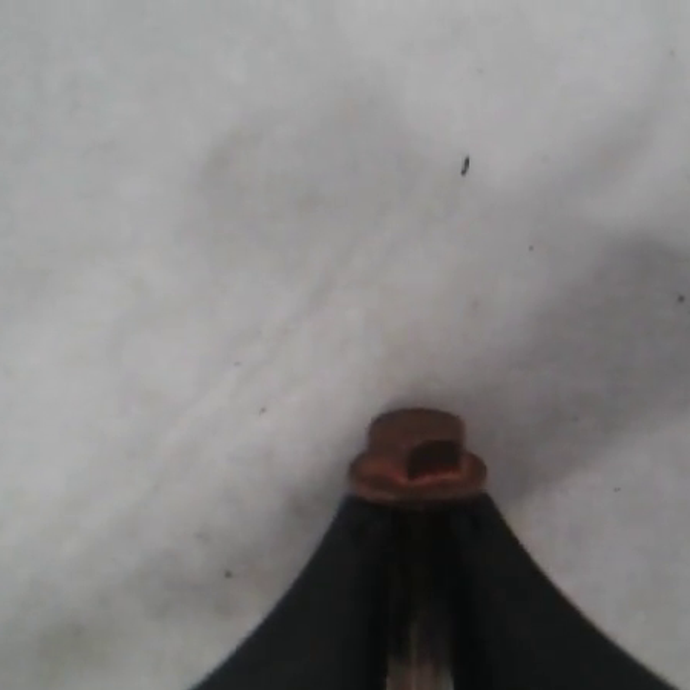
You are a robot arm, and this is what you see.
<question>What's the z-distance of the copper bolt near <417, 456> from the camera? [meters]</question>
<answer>It's 0.112 meters away.</answer>
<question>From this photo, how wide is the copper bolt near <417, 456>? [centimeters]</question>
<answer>1.8 centimeters</answer>
